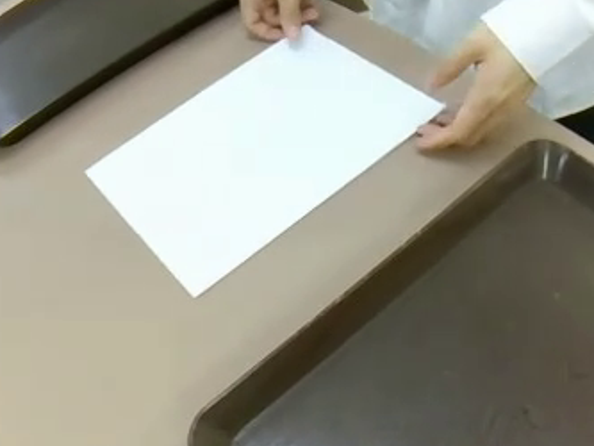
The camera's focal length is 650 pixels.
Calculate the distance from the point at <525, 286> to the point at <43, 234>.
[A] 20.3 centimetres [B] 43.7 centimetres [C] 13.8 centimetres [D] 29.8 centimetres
B
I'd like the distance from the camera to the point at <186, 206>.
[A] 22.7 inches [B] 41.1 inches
A
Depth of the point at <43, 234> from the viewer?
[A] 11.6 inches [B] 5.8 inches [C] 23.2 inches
C
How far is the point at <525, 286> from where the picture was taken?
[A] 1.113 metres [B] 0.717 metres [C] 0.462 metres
C
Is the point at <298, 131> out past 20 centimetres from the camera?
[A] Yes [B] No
A
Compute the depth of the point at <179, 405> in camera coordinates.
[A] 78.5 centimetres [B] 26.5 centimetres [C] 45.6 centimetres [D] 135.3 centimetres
C
